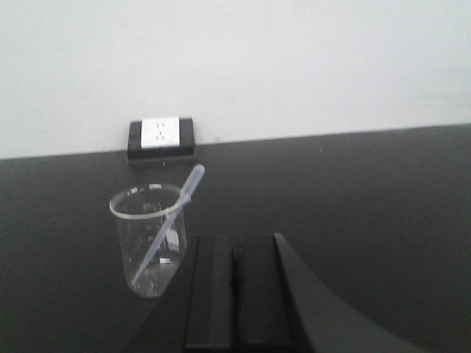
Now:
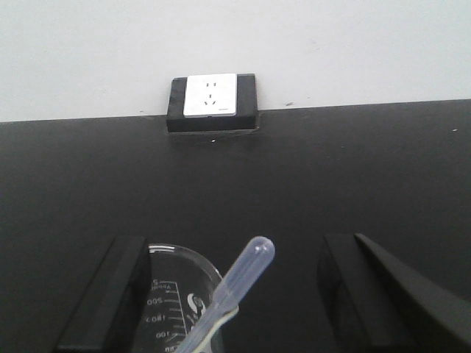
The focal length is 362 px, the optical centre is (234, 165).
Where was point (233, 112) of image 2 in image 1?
[177, 143]
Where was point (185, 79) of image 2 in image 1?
[140, 121]
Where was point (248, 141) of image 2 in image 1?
[189, 162]
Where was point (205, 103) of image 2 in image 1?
[157, 138]
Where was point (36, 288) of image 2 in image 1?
[58, 242]
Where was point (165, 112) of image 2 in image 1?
[123, 148]
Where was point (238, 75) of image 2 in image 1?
[180, 118]
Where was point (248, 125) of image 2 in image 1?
[188, 153]
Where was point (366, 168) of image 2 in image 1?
[265, 171]
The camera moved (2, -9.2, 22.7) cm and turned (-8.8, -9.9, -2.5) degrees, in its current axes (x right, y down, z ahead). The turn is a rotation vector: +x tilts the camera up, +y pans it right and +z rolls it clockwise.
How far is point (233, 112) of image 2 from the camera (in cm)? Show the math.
Match in image 1: (177, 143)
Lens distortion: small
With the camera's turn undone = (177, 143) rotated by (8.8, 9.9, 2.5) degrees = (242, 86)
Disparity in y = 86 - 112 = -26 px
Pixels from centre = 86 - 165 = -79 px
Depth = (focal length × move down - pixels from centre × move ahead) / disparity = (362 × (-9.2) - (-79) × 22.7) / (-26) = (-3330.4 - (-1793.3)) / (-26) = -1537.1 / (-26) = 59.1 cm
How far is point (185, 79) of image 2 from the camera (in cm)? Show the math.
Match in image 1: (140, 121)
Lens distortion: small
With the camera's turn undone = (140, 121) rotated by (8.8, 9.9, 2.5) degrees = (206, 62)
Disparity in x = 206 - 185 = 21 px
Pixels from centre = 206 - 234 = -28 px
Depth = (focal length × move right - pixels from centre × move ahead) / disparity = (362 × 2 - (-28) × 22.7) / 21 = (724 - (-635.6)) / 21 = 1359.6 / 21 = 64.7 cm
